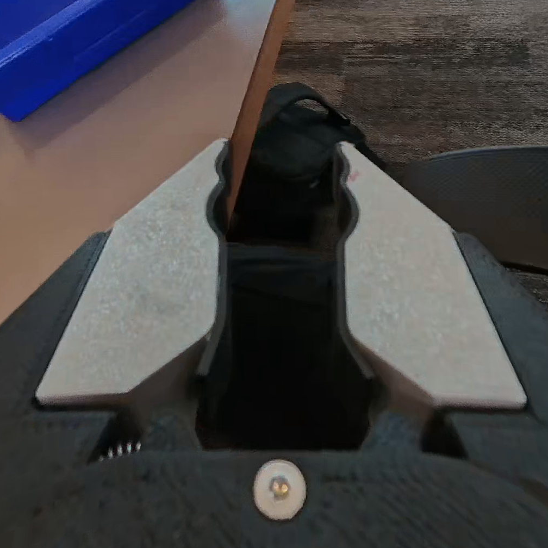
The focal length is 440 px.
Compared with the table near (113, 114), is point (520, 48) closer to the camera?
no
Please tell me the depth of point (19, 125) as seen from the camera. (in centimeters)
29.8 centimeters
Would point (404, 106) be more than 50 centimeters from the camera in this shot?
yes
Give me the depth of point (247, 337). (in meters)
0.365 meters
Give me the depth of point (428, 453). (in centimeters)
7.4 centimeters
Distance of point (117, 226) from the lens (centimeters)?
9.6 centimeters
